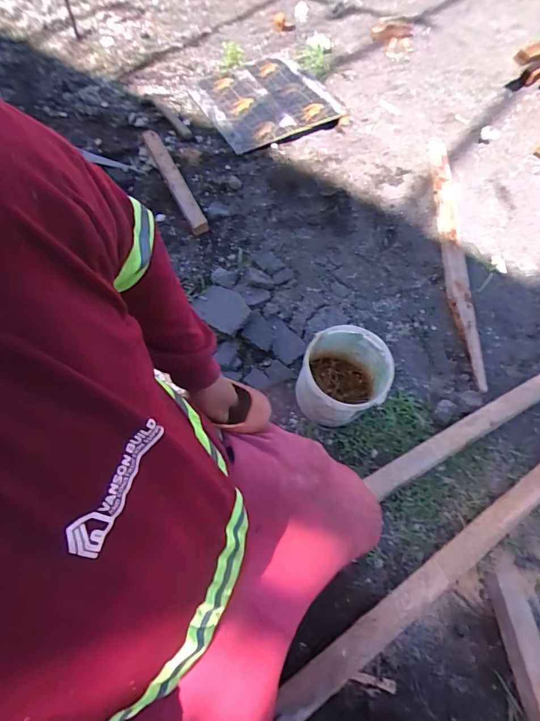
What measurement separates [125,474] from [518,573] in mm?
882

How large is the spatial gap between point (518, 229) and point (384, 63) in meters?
0.919

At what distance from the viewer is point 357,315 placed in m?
1.062

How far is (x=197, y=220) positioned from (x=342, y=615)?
1069mm

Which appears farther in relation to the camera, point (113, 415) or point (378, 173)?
point (378, 173)

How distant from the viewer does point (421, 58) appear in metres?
1.623

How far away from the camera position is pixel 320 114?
1361 millimetres

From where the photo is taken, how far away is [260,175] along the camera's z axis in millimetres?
1280

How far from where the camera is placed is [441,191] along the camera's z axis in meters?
1.247

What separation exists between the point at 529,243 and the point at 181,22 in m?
1.569

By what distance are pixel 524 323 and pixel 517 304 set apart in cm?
5.6

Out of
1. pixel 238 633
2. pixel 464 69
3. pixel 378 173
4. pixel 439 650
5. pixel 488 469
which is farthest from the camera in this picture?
pixel 464 69

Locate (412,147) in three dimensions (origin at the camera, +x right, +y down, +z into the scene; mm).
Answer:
(484, -725, 1399)

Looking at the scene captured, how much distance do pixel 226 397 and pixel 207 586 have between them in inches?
10.89

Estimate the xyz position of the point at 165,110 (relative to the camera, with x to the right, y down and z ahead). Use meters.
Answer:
(-0.371, -0.885, 1.455)

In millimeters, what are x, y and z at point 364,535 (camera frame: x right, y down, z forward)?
(152, 280, 660)

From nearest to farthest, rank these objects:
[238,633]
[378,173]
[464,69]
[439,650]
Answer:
[238,633]
[439,650]
[378,173]
[464,69]

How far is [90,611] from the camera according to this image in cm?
22.7

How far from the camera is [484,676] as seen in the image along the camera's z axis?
72.7 centimetres

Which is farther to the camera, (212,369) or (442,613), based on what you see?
(442,613)

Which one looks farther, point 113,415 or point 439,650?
point 439,650

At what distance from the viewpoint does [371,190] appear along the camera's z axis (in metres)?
1.264

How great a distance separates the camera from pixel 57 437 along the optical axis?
0.185 meters
